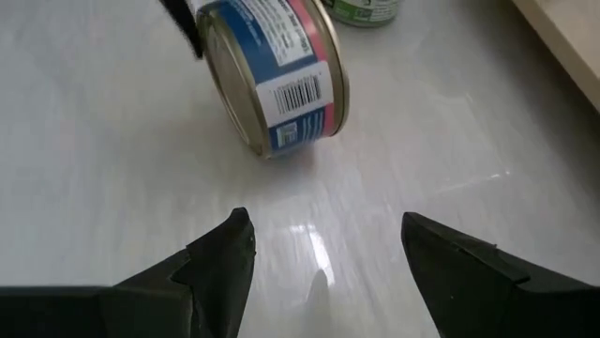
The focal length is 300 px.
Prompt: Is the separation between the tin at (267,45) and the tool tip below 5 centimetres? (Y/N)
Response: N

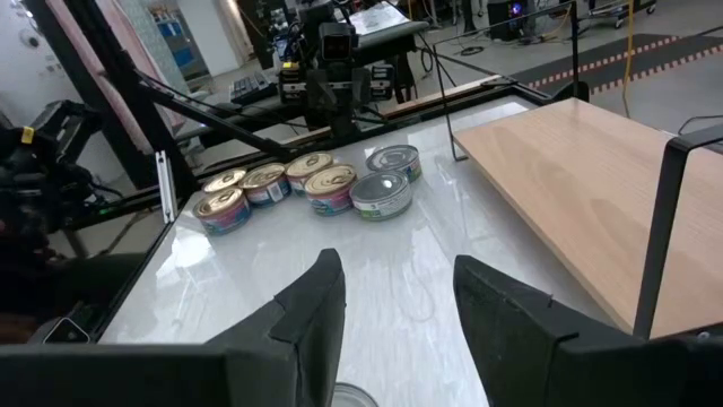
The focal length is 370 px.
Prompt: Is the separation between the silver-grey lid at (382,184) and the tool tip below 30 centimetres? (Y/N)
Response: N

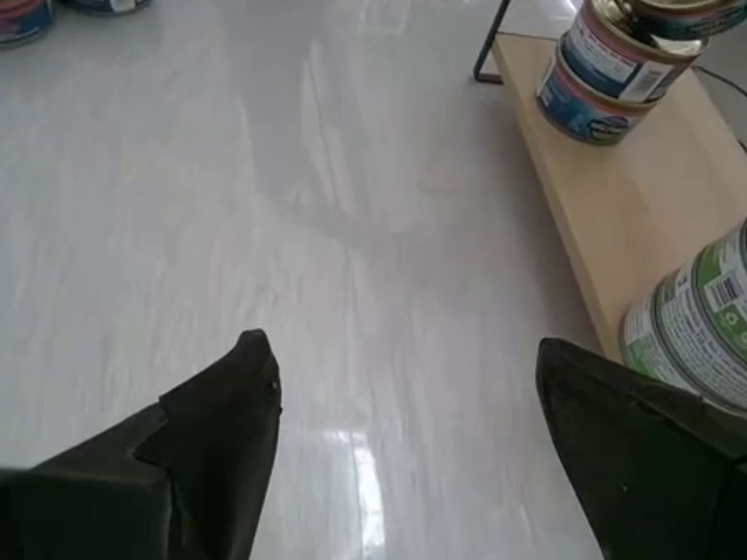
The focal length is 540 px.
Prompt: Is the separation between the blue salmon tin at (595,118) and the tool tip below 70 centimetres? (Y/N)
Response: Y

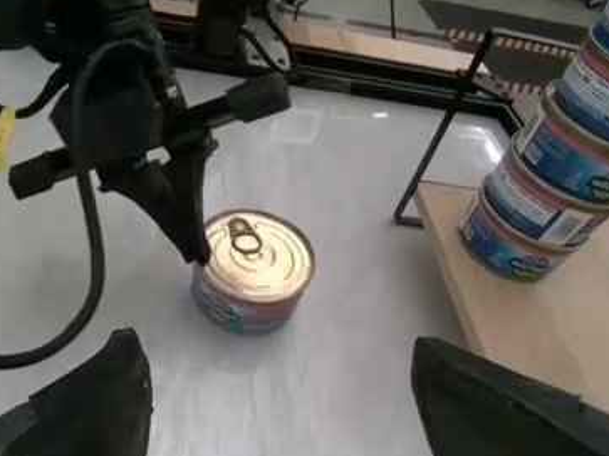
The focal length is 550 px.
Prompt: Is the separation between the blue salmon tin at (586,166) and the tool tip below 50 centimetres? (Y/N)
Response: Y

